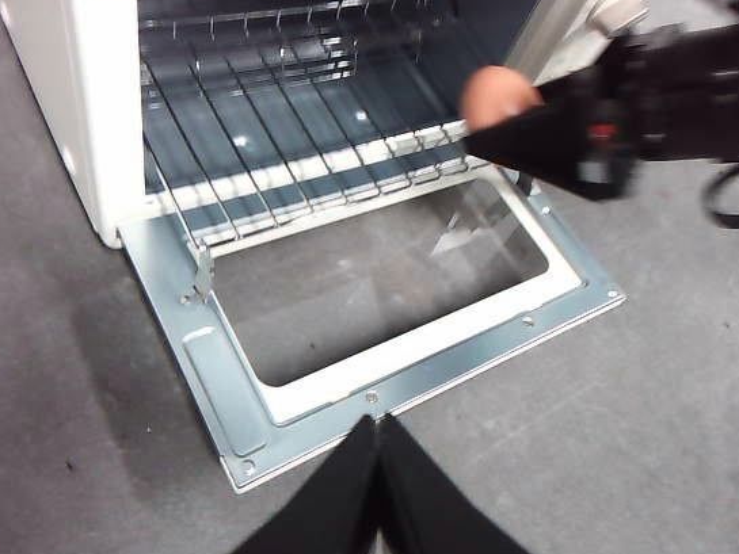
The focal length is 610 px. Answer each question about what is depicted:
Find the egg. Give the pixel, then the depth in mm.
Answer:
(498, 92), 341 mm

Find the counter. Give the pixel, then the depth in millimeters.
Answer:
(30,365), 338 millimeters

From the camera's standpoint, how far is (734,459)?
17.10 inches

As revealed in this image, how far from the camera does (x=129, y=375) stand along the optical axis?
35.0 cm

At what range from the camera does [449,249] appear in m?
0.465

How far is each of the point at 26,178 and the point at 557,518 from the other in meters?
0.395

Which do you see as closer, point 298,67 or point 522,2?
point 522,2

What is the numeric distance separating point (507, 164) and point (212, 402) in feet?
0.674

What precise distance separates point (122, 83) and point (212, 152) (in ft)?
0.558

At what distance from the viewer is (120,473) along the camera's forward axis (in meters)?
0.322

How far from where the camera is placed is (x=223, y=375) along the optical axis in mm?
329

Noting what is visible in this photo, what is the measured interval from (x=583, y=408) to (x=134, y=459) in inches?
11.35

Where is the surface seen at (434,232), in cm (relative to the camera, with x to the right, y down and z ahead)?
(5.0, -3.4, 47.0)

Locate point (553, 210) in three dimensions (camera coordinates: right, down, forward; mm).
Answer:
(153, -55, 510)

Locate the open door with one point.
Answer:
(227, 405)

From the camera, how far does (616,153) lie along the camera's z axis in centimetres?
30.2

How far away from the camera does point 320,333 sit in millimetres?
398

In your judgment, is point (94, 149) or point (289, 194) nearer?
point (94, 149)

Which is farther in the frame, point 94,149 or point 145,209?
point 145,209

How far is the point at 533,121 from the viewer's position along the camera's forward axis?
318 mm
